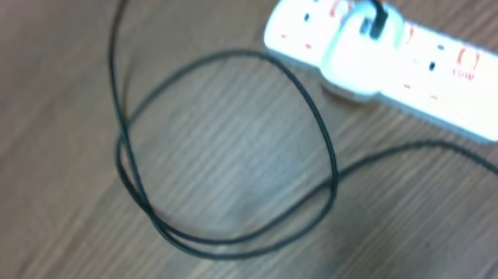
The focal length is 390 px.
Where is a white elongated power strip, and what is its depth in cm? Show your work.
Position in the image: (415, 68)
Endpoints: (442, 124), (472, 45)
Size in pixels = sqrt((472 - 442)^2 + (124 - 45)^2) = 85 px
True size: about 6.6 cm
Distance from the camera = focal length * true size / size in pixels = 390 * 6.6 / 85 = 30.3 cm
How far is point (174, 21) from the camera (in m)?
0.36
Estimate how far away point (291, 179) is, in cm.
33.6
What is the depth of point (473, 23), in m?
0.32
